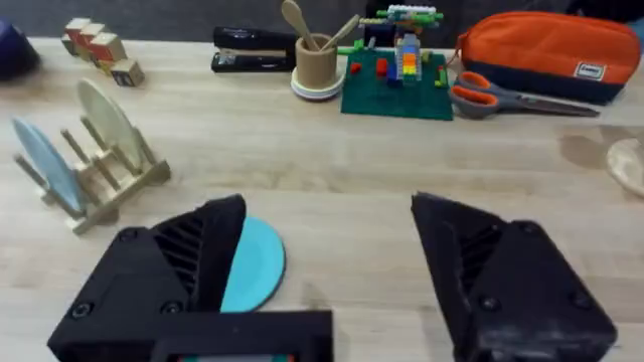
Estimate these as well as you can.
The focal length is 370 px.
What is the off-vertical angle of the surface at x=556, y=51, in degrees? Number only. 22
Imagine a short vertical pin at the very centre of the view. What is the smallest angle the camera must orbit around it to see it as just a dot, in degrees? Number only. 37
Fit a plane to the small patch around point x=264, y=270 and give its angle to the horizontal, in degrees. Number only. 6
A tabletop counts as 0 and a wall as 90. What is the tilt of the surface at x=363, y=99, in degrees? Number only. 2
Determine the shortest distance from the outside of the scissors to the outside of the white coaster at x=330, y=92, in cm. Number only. 15.1
